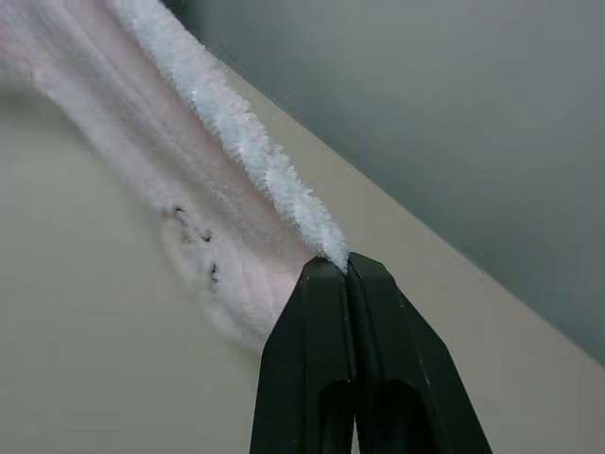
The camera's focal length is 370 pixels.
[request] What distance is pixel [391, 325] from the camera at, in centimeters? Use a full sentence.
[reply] Relative to the camera, pixel [391, 325] sits at a depth of 6.7 centimeters.
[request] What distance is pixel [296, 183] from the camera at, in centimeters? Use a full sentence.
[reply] Relative to the camera, pixel [296, 183] sits at a depth of 9.7 centimeters.
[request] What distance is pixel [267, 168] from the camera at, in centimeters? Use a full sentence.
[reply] Relative to the camera, pixel [267, 168] sits at a depth of 9.6 centimeters.
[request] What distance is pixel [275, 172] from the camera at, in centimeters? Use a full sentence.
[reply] Relative to the camera, pixel [275, 172] sits at a depth of 9.6 centimeters.
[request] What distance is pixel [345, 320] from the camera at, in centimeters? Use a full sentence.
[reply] Relative to the camera, pixel [345, 320] sits at a depth of 6.9 centimeters.
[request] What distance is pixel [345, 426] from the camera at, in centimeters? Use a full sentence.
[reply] Relative to the camera, pixel [345, 426] sits at a depth of 6.1 centimeters.
